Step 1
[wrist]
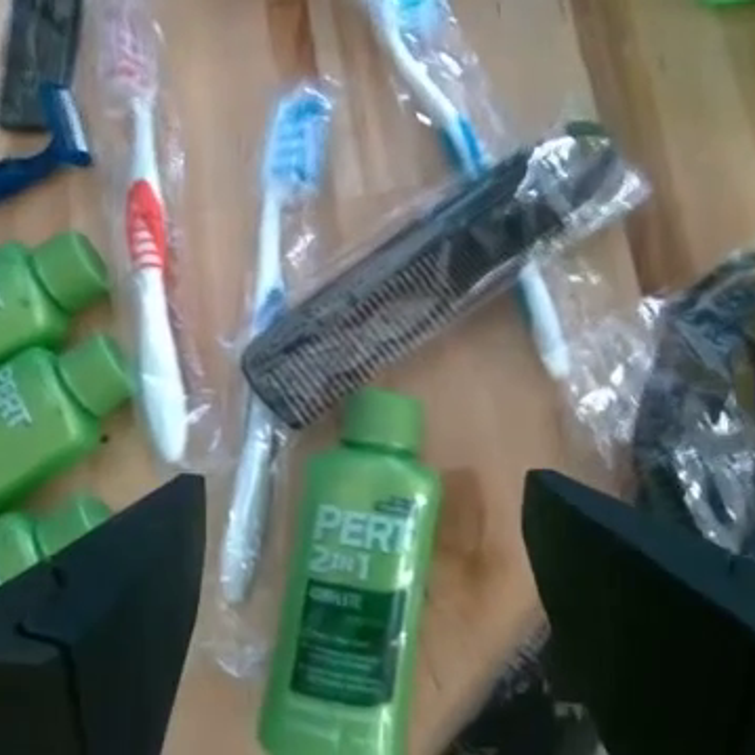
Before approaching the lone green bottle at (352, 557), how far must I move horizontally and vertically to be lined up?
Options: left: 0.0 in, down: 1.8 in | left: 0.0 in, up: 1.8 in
left: 0.0 in, down: 1.8 in

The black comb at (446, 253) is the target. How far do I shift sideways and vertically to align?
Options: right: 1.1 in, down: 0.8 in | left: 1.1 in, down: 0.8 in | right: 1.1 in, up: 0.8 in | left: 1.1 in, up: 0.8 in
right: 1.1 in, up: 0.8 in

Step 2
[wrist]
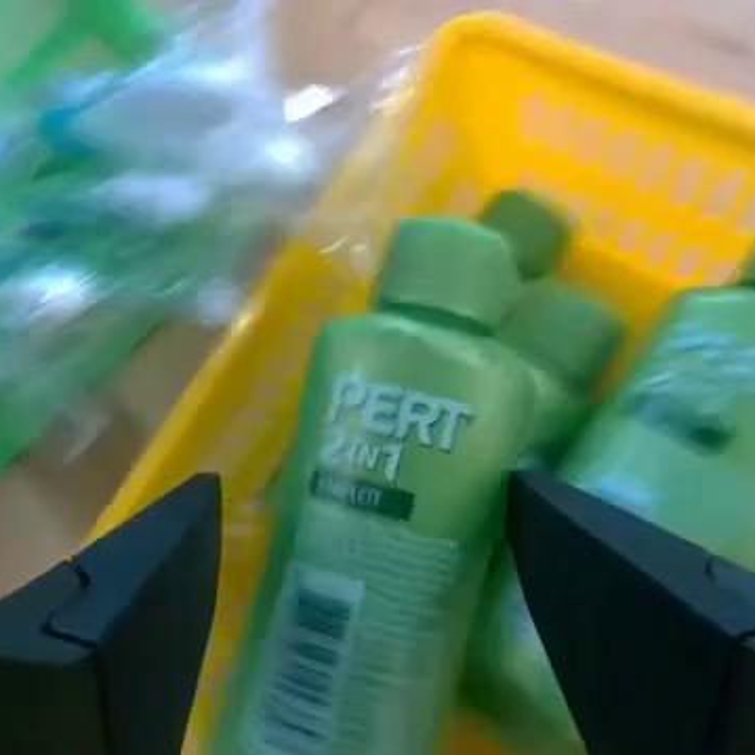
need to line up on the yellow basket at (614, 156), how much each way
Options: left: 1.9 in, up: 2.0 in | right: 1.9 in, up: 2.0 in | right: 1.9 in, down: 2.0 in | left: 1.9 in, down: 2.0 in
right: 1.9 in, up: 2.0 in

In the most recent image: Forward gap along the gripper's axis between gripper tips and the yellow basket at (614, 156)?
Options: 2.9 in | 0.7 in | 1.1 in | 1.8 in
1.8 in

